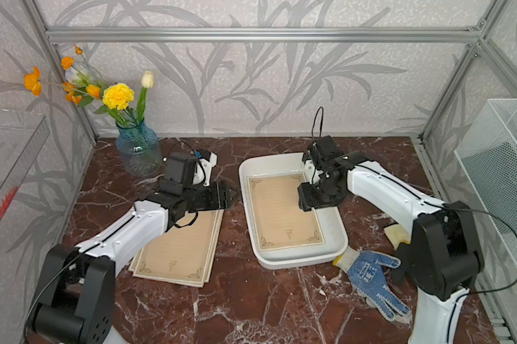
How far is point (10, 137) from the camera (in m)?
0.850
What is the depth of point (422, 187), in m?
1.101
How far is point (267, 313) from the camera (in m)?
0.851
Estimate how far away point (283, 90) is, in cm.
113.8
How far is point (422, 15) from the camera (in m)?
0.949
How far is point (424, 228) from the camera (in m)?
0.508
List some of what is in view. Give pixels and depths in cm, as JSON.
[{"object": "red pen", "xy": [7, 198], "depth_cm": 67.9}, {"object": "blue dotted work glove", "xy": [366, 269], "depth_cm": 91.7}, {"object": "blue glass vase", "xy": [137, 147], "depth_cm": 103.8}, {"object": "yellow orange flower bouquet", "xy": [80, 81], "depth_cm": 101.7}]
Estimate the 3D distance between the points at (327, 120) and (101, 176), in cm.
78.6
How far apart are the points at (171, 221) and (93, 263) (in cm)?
21.3
